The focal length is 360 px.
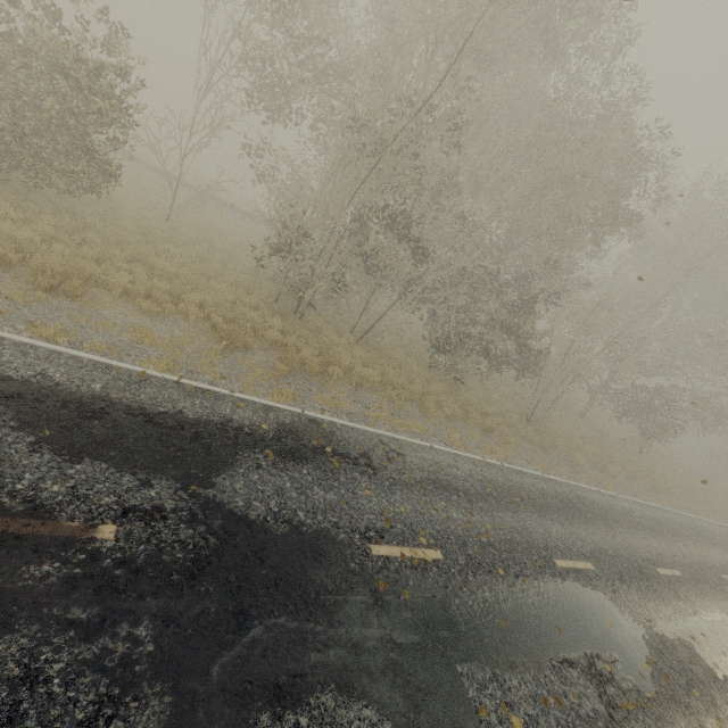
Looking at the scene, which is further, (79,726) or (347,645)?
(347,645)

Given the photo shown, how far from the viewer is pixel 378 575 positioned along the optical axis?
5.34 m

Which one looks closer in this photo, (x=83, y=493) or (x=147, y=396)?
(x=83, y=493)

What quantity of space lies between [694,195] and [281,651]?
28887 millimetres

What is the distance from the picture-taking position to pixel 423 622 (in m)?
5.04

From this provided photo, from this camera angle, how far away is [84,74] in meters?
9.47

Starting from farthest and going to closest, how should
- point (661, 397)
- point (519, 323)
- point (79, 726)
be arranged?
point (661, 397) → point (519, 323) → point (79, 726)

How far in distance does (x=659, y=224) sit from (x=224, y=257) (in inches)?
982

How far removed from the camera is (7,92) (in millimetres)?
10094

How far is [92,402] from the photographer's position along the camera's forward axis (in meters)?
5.52

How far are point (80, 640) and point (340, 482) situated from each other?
4132mm

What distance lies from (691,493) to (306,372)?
26629 millimetres

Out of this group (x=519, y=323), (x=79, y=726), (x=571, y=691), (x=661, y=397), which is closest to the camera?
(x=79, y=726)

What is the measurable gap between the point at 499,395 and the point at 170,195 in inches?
929

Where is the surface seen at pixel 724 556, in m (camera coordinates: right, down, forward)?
(14.70, 7.87, 14.87)

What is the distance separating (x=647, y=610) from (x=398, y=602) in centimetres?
712

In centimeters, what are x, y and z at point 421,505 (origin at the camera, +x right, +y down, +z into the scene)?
(117, 288, 740)

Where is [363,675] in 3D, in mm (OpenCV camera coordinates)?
(-6, 3479, 4070)

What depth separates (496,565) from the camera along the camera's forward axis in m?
6.90

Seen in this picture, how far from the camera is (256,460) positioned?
20.2 ft

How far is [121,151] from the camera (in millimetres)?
25219

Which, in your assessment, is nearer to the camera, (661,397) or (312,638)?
(312,638)

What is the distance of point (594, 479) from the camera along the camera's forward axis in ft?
51.5
